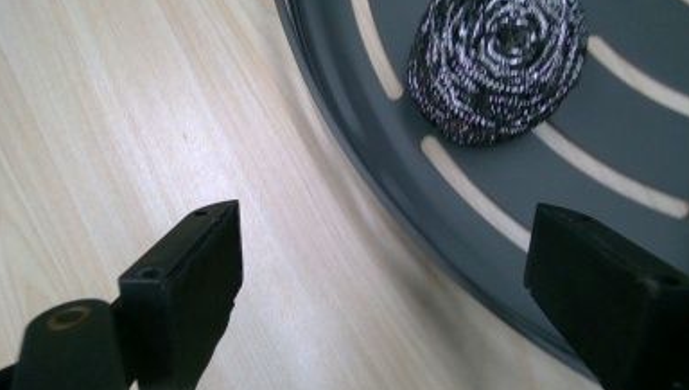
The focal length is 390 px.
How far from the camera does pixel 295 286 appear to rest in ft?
0.566

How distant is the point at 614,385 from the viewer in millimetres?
68

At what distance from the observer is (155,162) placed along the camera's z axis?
7.20 inches

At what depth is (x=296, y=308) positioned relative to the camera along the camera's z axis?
17.2 centimetres

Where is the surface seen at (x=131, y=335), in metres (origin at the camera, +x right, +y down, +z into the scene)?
(-0.036, 0.023, 0.065)

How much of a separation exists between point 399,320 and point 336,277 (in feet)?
0.106

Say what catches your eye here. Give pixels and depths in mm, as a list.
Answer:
- tray floor (612,159): 159 mm
- shiny coil (497,60): 129 mm

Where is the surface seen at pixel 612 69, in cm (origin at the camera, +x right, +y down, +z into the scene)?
(11.2, -5.2, 16.0)

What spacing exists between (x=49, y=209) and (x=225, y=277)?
15.6 centimetres

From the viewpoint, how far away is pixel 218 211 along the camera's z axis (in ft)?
0.299

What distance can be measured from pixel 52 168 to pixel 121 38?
71 millimetres

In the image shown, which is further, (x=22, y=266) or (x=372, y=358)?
(x=22, y=266)

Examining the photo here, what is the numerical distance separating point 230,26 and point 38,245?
14.0cm

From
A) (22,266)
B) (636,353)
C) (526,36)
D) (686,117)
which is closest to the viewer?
(636,353)

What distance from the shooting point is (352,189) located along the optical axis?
171 millimetres

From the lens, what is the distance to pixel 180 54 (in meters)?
0.184

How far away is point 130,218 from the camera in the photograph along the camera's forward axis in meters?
0.183

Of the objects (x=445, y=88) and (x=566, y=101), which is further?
(x=566, y=101)
